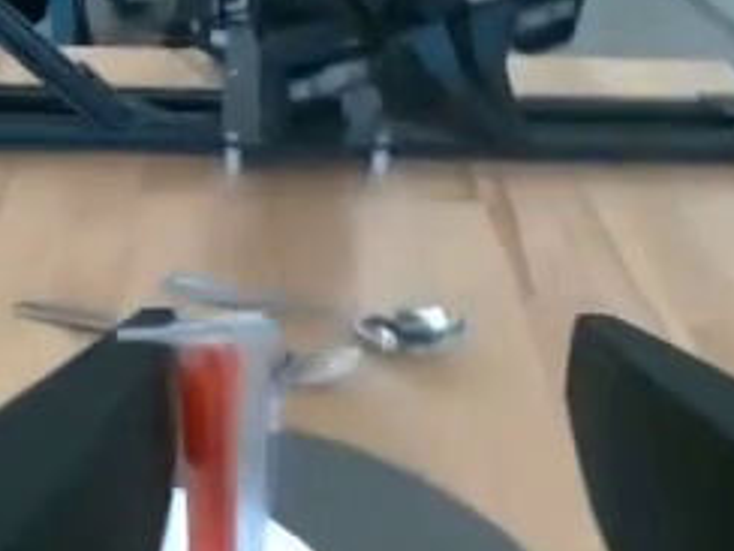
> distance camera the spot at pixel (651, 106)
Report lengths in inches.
31.4 inches
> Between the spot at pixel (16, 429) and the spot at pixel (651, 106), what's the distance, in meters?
0.780 meters
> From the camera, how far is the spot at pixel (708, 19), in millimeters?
3274 millimeters
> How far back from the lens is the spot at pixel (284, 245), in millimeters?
633 millimeters
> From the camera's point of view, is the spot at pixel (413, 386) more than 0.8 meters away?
nope
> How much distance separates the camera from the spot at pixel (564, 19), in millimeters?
550 millimeters
